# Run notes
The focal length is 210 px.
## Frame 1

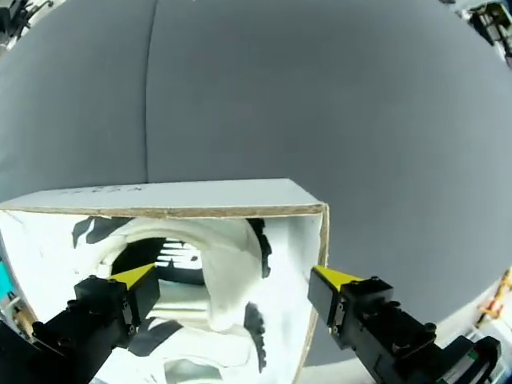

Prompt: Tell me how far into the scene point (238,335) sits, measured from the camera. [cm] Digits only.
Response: 18.2

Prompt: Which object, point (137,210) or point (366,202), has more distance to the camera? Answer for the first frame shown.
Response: point (366,202)

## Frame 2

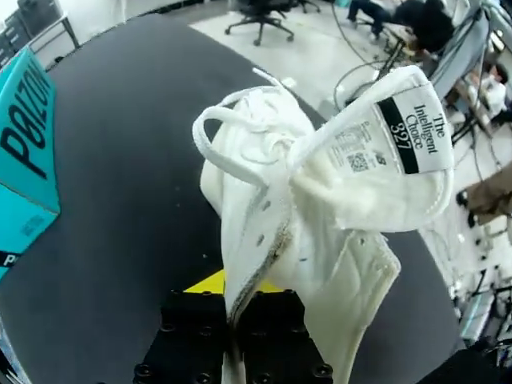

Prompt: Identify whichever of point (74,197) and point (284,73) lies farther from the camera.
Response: point (284,73)

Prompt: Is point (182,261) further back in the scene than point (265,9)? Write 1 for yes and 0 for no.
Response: 0

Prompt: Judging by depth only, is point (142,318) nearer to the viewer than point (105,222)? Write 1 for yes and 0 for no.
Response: 1

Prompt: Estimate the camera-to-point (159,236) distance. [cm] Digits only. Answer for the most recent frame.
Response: 21.1

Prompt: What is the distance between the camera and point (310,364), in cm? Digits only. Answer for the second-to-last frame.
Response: 26.4

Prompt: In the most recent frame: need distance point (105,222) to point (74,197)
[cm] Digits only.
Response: 7.4

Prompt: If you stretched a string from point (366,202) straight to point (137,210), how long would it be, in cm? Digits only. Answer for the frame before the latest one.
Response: 21.8

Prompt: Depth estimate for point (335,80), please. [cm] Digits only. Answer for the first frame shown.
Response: 18.9

